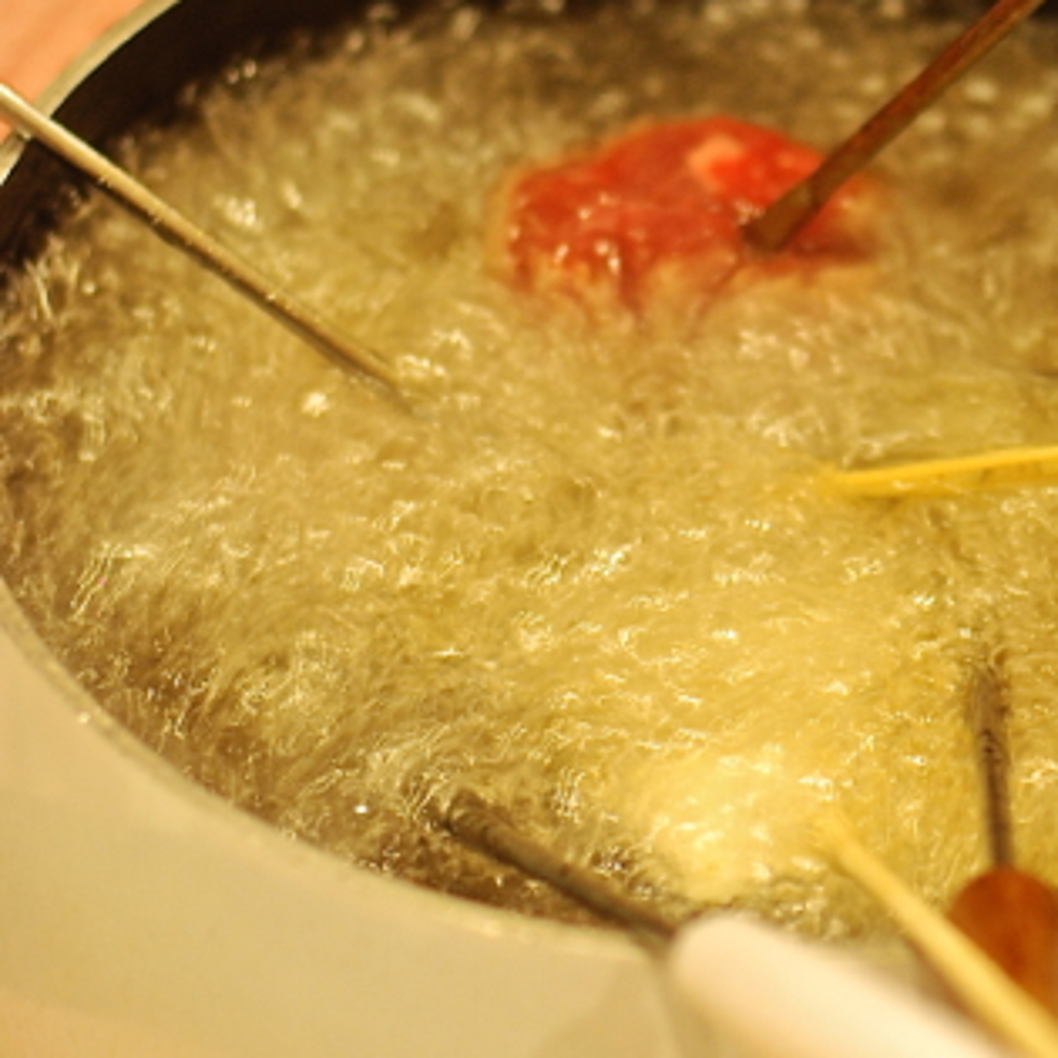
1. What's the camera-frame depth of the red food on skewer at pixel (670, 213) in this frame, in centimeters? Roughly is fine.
49 centimeters
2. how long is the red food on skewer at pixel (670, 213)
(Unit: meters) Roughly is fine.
0.05 meters
